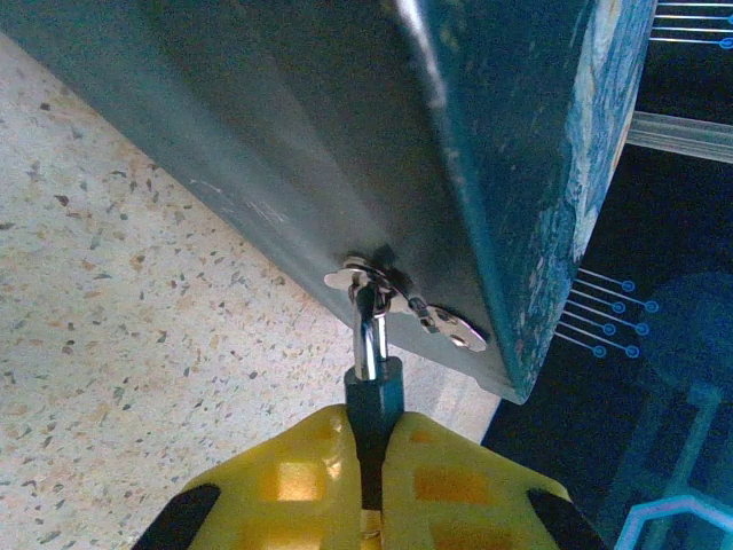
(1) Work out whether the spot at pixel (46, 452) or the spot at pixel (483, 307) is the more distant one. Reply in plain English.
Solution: Measured from the camera, the farther of the spot at pixel (46, 452) and the spot at pixel (483, 307) is the spot at pixel (46, 452).
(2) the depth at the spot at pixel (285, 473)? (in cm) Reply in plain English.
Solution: The camera depth at the spot at pixel (285, 473) is 7.0 cm.
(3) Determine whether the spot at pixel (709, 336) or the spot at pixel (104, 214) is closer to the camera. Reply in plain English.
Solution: Out of the spot at pixel (709, 336) and the spot at pixel (104, 214), closest to the camera is the spot at pixel (104, 214).
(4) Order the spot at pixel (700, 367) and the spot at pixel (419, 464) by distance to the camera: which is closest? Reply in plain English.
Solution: Between the spot at pixel (700, 367) and the spot at pixel (419, 464), the one more in the foreground is the spot at pixel (419, 464).
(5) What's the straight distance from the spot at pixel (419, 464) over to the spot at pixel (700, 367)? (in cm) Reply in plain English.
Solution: The distance from the spot at pixel (419, 464) to the spot at pixel (700, 367) is 70.7 cm.
